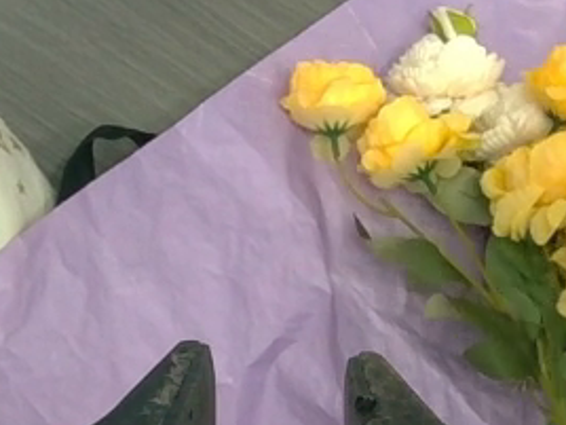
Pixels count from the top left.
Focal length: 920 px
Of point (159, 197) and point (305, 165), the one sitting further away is point (305, 165).
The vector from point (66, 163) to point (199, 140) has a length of 7.3 centimeters.
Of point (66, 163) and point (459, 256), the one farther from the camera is point (459, 256).
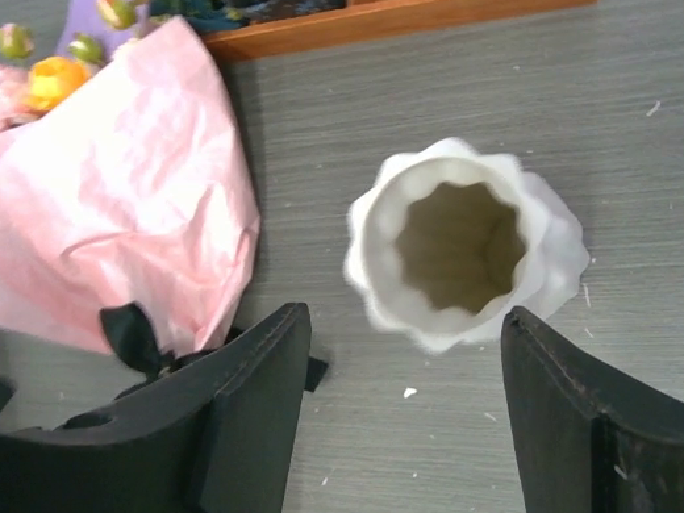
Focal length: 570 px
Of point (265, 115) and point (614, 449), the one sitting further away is point (265, 115).
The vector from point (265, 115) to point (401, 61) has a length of 13.0 centimeters.
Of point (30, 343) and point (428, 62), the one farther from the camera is point (30, 343).
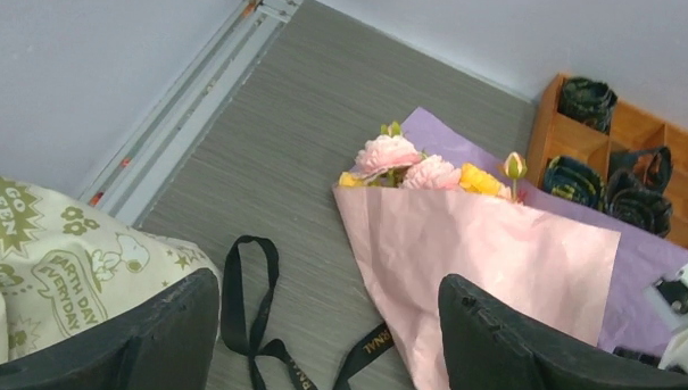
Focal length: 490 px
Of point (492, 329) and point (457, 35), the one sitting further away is point (457, 35).
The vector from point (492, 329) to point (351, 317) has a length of 43.0 centimeters.
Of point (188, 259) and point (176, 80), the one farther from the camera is point (176, 80).
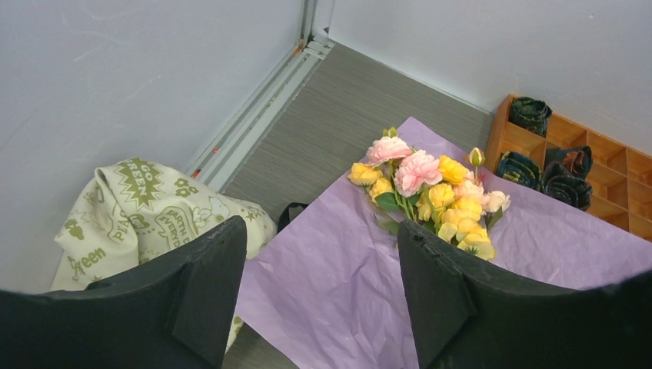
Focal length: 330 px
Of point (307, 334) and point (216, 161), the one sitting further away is point (216, 161).
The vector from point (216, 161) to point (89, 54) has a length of 28.1 centimeters.
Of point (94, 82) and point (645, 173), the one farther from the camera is point (645, 173).
